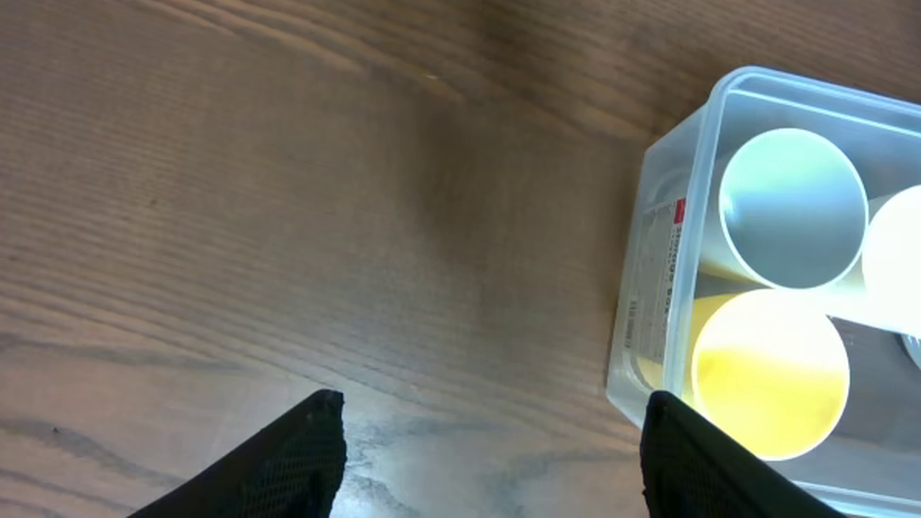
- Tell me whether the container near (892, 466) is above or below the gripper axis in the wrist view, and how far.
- 201 millimeters down
